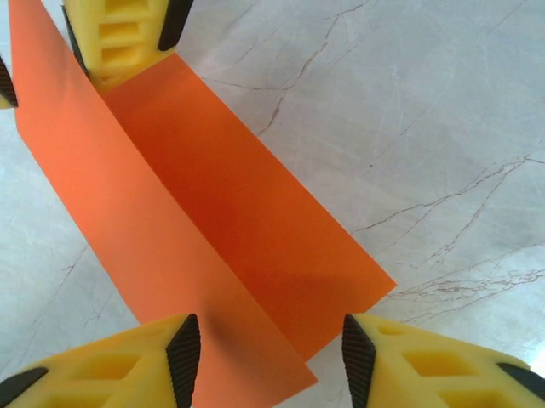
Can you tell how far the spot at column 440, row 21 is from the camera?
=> approximately 120 mm
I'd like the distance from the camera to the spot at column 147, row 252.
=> approximately 132 mm
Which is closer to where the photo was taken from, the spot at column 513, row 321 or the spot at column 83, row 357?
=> the spot at column 83, row 357
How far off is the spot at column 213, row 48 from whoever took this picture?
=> approximately 151 mm
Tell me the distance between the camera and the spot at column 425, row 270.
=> approximately 114 mm
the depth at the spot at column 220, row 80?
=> approximately 148 mm
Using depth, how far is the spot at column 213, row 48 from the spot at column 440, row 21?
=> approximately 93 mm
